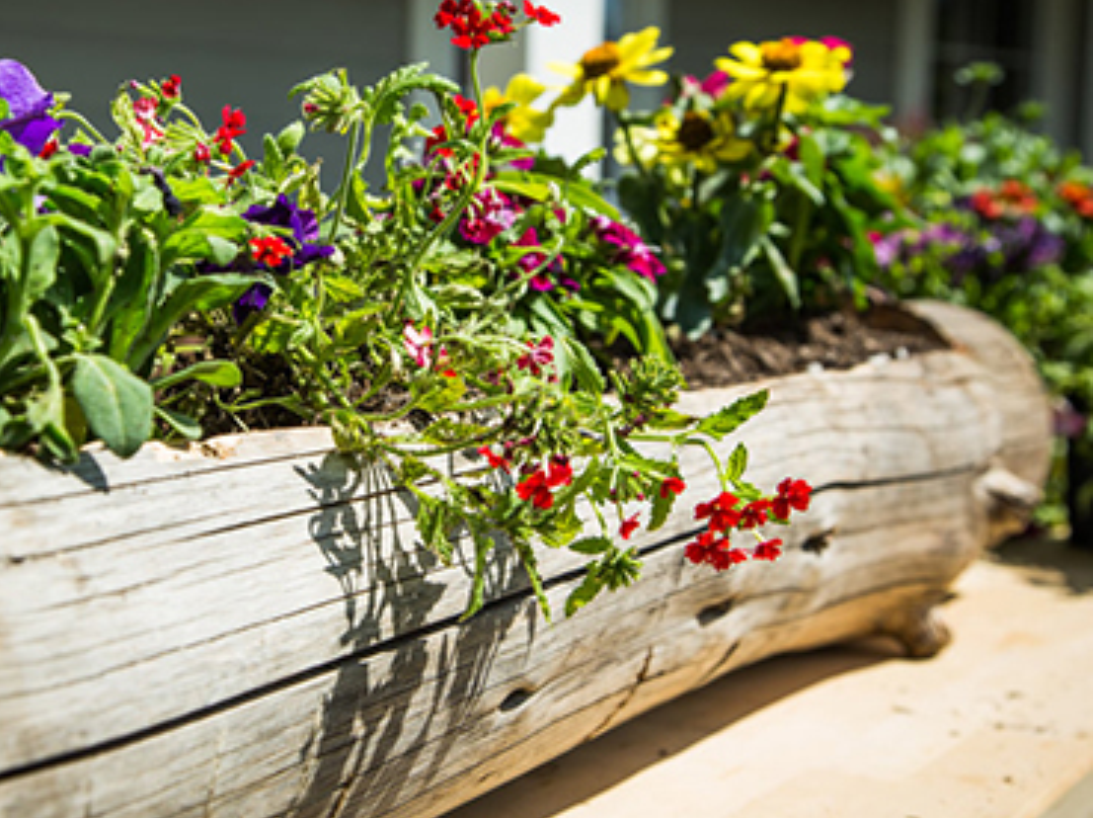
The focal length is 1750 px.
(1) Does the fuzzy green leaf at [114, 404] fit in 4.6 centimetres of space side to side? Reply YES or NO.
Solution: YES
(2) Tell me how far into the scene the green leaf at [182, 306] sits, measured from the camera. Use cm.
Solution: 60.6
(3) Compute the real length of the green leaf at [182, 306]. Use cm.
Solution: 4.8
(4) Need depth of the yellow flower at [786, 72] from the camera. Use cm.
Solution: 89.5
